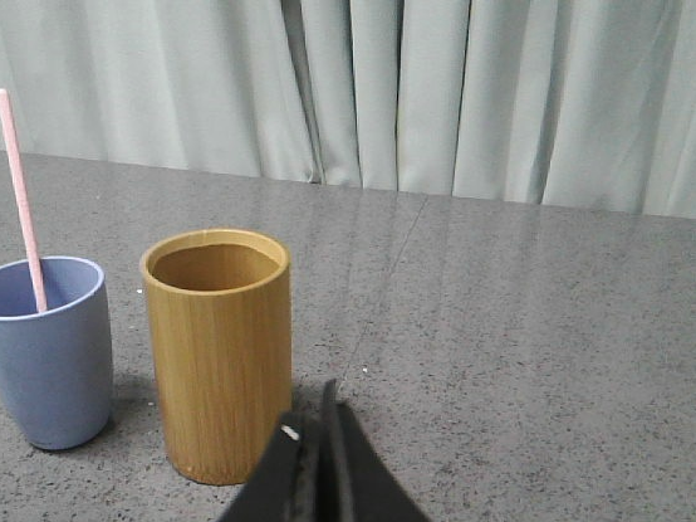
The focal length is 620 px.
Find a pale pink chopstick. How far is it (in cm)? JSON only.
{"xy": [21, 203], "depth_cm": 39.3}
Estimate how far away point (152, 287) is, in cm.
31.9
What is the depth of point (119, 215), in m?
0.751
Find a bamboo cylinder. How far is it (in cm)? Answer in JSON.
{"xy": [217, 354], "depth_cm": 32.3}
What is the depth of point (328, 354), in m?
0.487
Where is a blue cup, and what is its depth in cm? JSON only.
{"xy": [39, 349], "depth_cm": 34.6}
